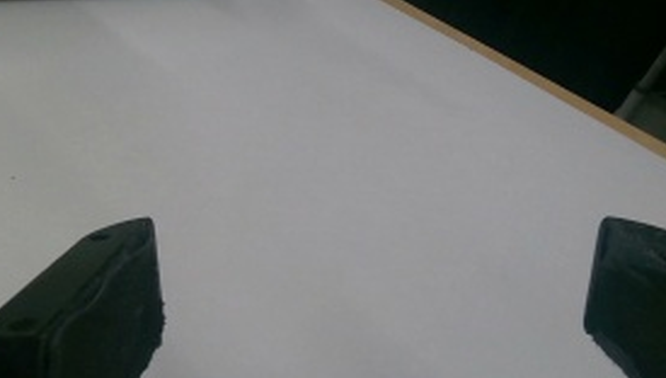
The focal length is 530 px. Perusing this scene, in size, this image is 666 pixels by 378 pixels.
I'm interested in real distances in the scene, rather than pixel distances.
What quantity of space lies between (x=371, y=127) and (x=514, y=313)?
0.14 meters

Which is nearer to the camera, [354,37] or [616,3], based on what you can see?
[354,37]

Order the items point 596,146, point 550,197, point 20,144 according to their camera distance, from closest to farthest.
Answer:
point 20,144
point 550,197
point 596,146

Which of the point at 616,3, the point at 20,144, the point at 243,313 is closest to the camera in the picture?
the point at 243,313

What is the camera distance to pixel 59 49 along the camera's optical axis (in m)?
0.28

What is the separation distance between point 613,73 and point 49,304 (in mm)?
1935

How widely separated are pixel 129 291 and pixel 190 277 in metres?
0.11

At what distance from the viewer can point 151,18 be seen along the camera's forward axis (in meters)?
0.35

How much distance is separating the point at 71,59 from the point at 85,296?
252mm

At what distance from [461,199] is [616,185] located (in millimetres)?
132

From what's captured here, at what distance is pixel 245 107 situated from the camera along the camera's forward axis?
0.952 feet

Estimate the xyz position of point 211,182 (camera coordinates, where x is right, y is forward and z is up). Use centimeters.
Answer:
(-5.3, 23.2, 0.2)

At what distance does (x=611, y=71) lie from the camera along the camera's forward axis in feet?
5.65

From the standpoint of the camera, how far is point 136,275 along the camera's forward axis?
0.08m

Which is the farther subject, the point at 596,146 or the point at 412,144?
the point at 596,146

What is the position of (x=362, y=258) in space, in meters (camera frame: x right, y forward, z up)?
(0.012, 0.220, -0.029)

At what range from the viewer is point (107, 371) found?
0.07m

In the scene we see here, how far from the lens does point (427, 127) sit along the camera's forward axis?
0.33 metres

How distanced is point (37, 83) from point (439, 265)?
0.21m

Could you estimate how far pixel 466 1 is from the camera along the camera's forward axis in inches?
61.42

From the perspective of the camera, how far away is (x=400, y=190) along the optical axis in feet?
0.88

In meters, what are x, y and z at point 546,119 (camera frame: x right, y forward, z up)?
(0.158, 0.395, 0.051)

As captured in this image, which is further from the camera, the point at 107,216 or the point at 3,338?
the point at 107,216
